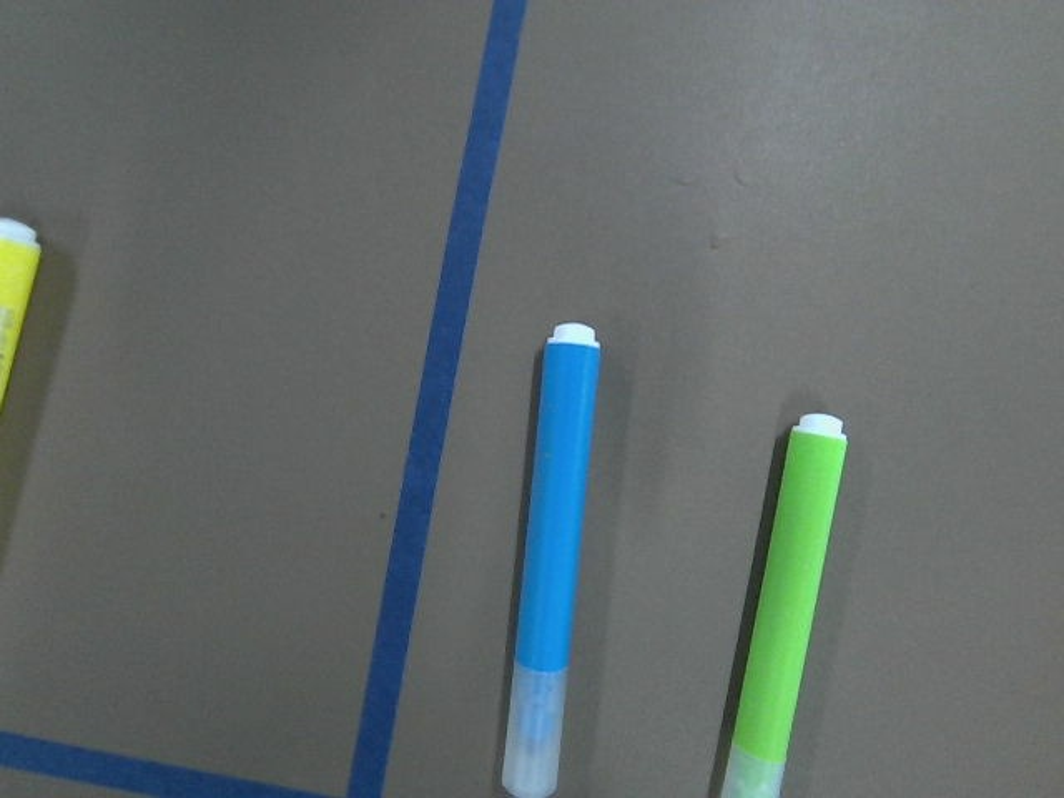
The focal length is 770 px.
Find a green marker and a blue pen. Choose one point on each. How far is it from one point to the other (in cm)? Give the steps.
Green marker: pixel (803, 511), depth ≈ 21.6 cm
Blue pen: pixel (571, 356), depth ≈ 21.5 cm
Difference across the image ≈ 7.9 cm
Depth difference = 21.6 - 21.5 = 0.1 cm
Straight-line distance = sqrt(difference across the image^2 + depth difference^2) = sqrt(7.9^2 + 0.1^2) = 7.9 cm
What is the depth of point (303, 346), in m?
0.23
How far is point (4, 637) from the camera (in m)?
0.22
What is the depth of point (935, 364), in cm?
23.0
